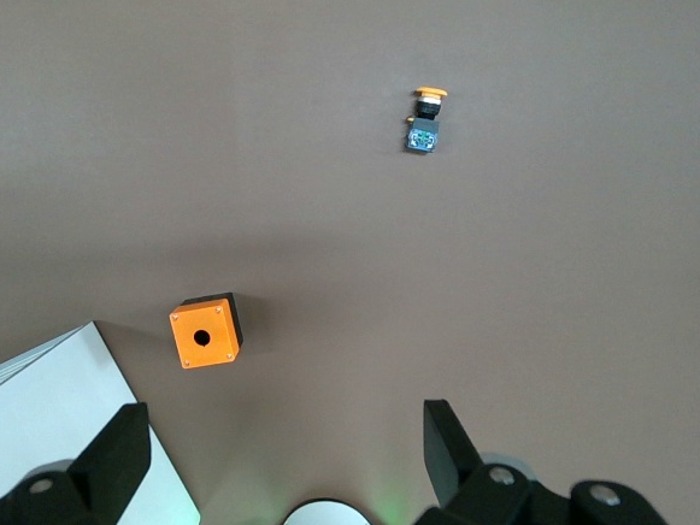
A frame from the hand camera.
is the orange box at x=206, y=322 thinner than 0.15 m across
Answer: Yes
